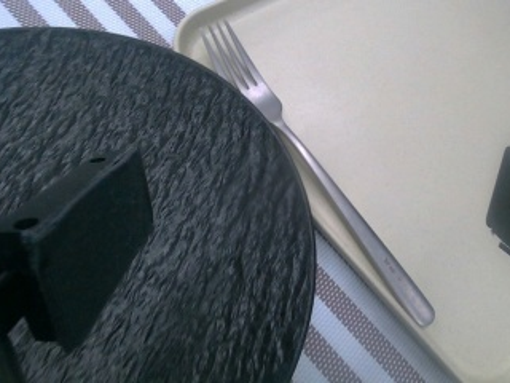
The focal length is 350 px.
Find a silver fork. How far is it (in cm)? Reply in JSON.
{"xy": [233, 66], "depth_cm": 20.2}
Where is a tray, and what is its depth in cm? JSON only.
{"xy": [418, 83], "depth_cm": 23.3}
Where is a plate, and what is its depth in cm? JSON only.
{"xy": [74, 93], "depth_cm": 16.2}
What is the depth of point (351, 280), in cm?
17.6
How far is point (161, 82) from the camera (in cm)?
17.2
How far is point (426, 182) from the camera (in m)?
0.204
